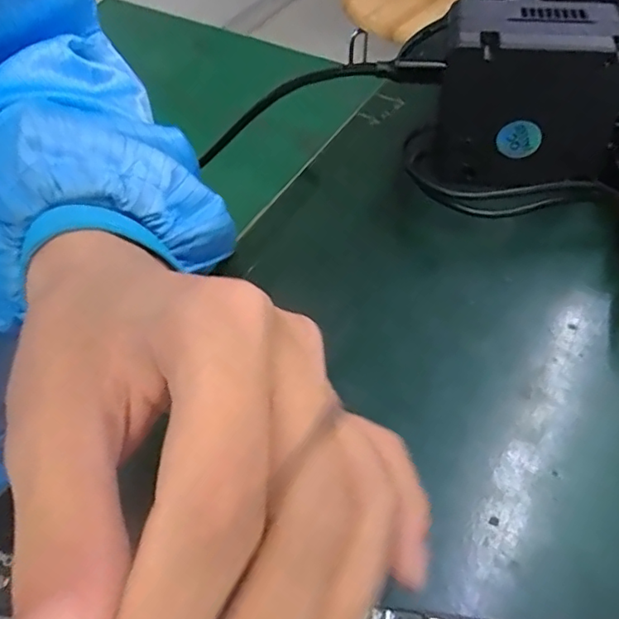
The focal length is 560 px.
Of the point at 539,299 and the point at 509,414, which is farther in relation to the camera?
the point at 539,299

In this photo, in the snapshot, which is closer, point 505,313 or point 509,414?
point 509,414

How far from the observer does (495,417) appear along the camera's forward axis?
205 millimetres

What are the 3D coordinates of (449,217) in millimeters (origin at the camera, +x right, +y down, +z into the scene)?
(67, -44, 261)

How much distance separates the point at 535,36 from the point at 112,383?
216 mm

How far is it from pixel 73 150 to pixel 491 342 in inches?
6.72

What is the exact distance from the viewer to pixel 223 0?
1784mm

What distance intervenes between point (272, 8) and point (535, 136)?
1.901m

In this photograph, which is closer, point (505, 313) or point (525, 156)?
point (505, 313)

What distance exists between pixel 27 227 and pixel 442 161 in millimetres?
185

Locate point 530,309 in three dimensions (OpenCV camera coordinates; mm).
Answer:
(91, 0, 227)

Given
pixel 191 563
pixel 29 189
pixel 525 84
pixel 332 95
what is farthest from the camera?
pixel 332 95

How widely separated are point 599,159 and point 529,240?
1.90 inches

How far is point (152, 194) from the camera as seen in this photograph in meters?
0.208

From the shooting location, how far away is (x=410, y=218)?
276 mm

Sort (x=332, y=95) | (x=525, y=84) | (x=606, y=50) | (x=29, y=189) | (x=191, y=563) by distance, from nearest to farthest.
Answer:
(x=191, y=563)
(x=29, y=189)
(x=606, y=50)
(x=525, y=84)
(x=332, y=95)

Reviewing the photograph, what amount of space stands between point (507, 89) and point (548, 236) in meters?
0.071

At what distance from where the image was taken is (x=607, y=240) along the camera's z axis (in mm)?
236

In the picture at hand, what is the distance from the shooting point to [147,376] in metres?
0.122

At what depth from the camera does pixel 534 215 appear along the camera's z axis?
0.802ft

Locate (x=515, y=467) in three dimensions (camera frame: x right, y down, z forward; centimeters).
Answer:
(7.1, 5.4, 19.3)

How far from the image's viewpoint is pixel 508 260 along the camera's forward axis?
0.242 meters

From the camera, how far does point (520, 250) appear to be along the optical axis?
24.3 centimetres
